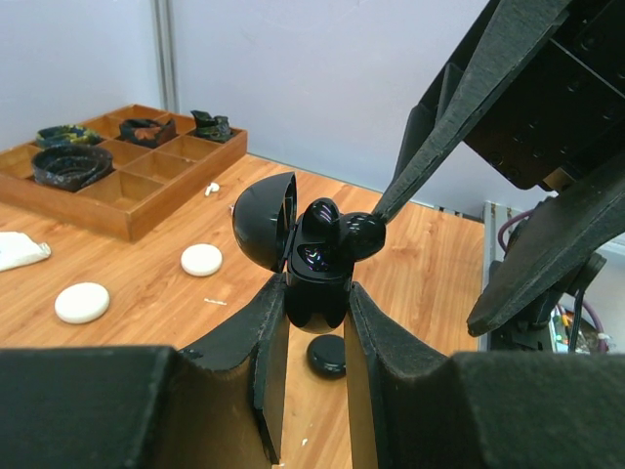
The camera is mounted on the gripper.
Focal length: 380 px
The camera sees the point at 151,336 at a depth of 15.2 inches.
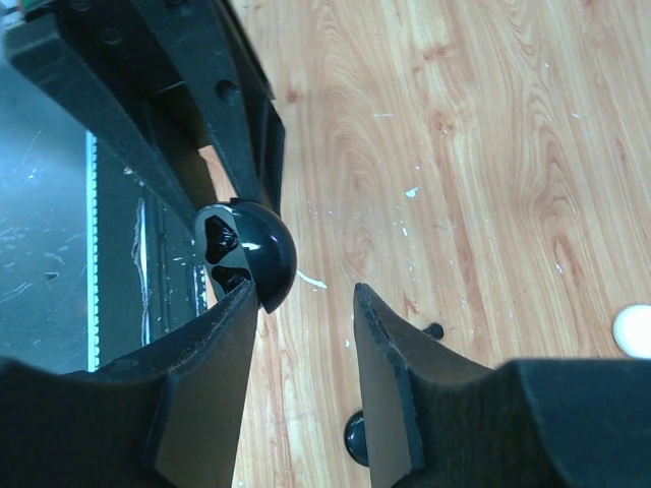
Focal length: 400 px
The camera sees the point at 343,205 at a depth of 16.3 inches.
